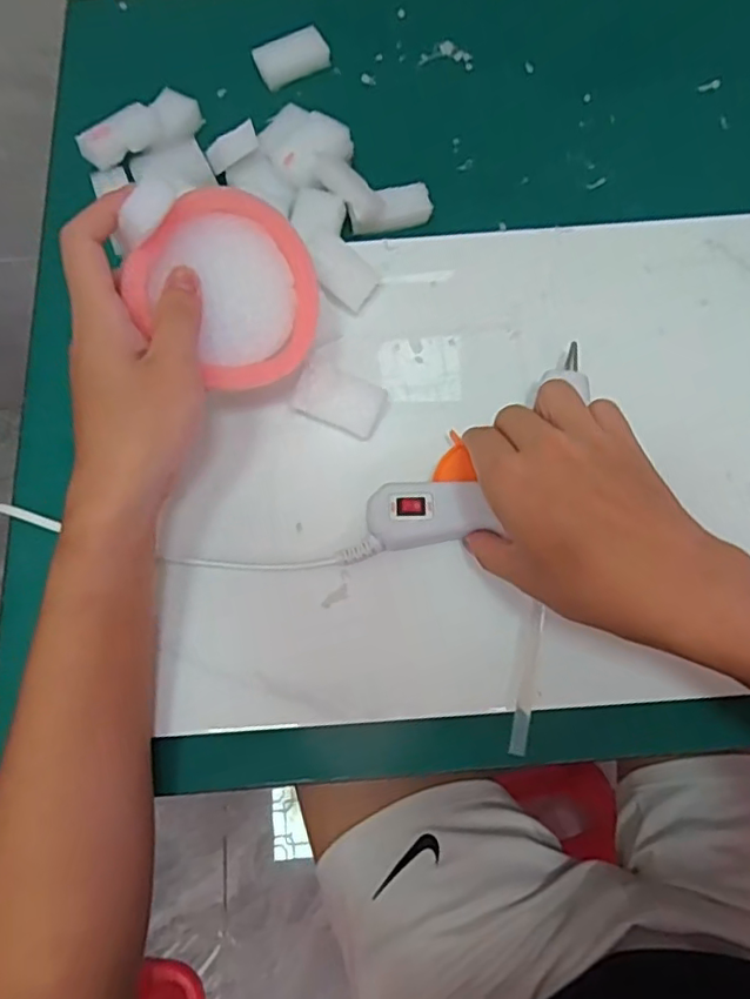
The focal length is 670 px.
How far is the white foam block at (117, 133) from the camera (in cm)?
44.1
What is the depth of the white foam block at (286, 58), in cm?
49.9
